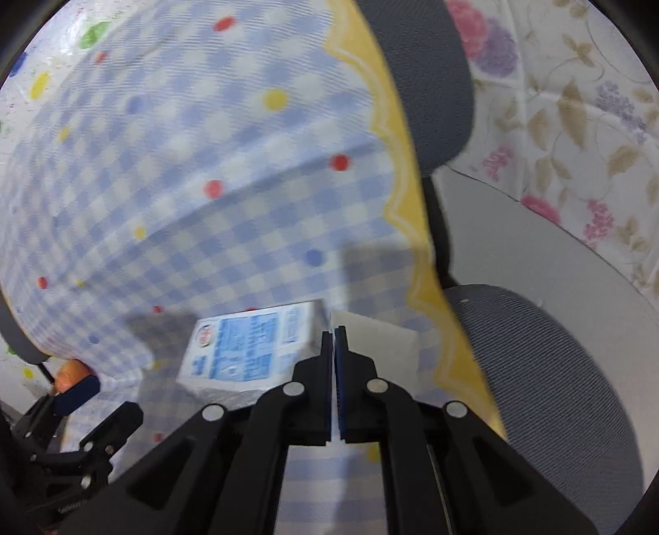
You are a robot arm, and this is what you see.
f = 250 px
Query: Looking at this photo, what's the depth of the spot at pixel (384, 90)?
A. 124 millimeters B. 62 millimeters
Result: A
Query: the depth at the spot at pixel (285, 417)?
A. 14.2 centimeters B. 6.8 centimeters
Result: B
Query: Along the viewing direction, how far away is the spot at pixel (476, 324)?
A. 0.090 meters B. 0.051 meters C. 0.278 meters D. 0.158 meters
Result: D
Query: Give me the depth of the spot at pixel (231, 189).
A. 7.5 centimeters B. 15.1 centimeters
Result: B
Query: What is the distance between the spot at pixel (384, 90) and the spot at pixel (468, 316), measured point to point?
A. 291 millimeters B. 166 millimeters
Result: B
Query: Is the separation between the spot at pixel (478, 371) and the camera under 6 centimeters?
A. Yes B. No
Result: B
